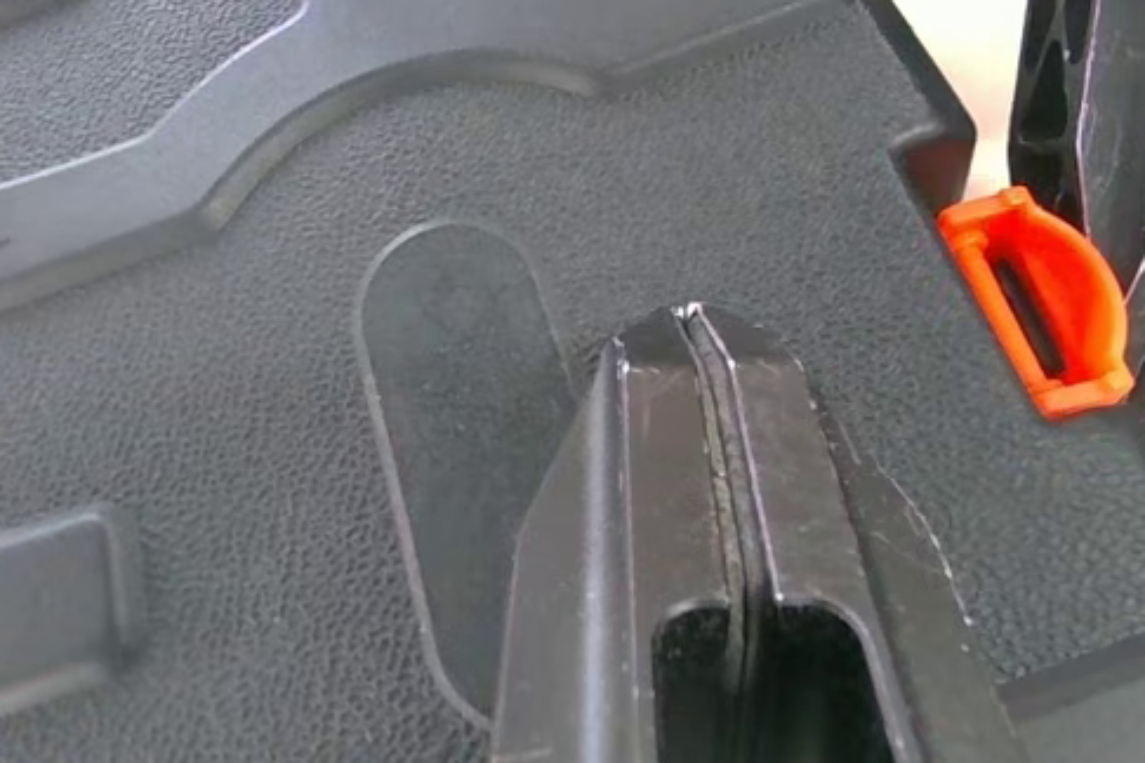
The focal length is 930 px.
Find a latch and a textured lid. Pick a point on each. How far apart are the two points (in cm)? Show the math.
Latch: pixel (1037, 302), depth ≈ 10.7 cm
Textured lid: pixel (331, 196), depth ≈ 11.6 cm
Difference in the image plane ≈ 8.6 cm
Depth difference = 11.6 − 10.7 = 0.9 cm
Distance = √(difference in the image plane² + depth difference²) = √(8.6² + 0.9²) = 8.6 cm
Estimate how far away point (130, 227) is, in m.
0.114
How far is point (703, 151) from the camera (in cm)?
11.6
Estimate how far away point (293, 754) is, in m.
0.089
